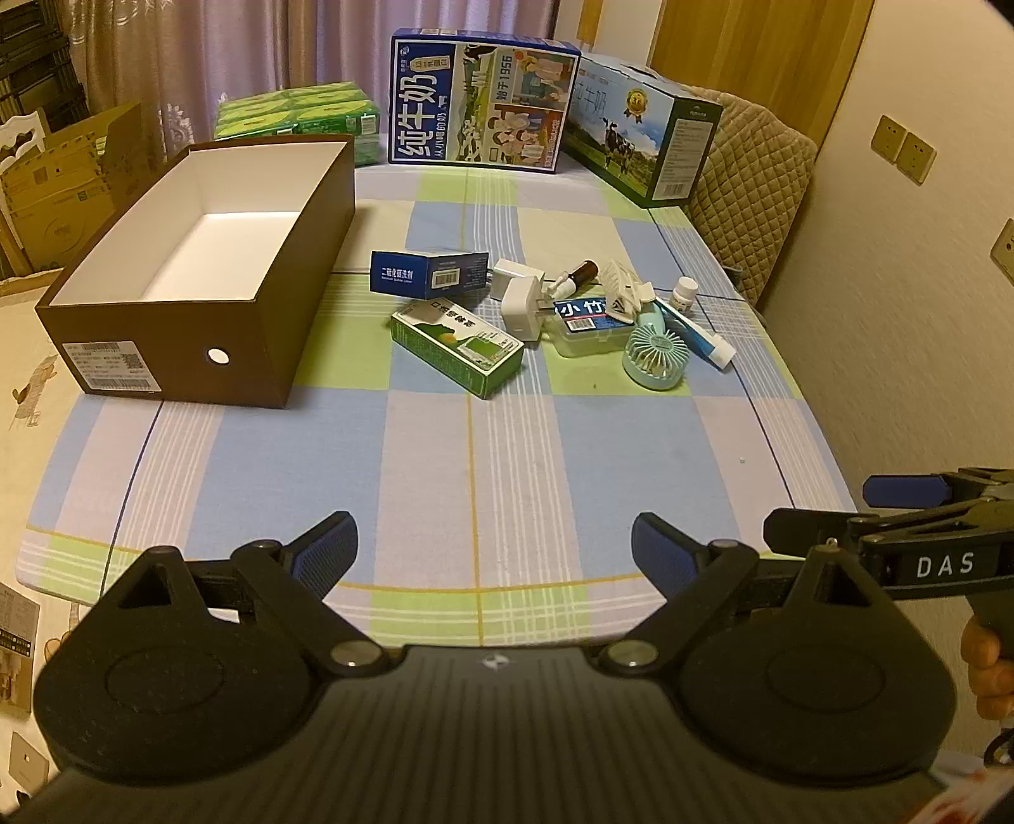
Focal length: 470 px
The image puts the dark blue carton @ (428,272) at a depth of 38.9 cm.
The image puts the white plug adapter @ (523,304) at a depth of 42.8 cm.
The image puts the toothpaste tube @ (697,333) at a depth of 47.1 cm.
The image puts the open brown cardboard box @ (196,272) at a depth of 47.5 cm.
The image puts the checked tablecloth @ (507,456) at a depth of 37.6 cm.
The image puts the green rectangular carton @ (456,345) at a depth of 40.8 cm.
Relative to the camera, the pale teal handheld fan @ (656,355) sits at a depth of 42.9 cm.
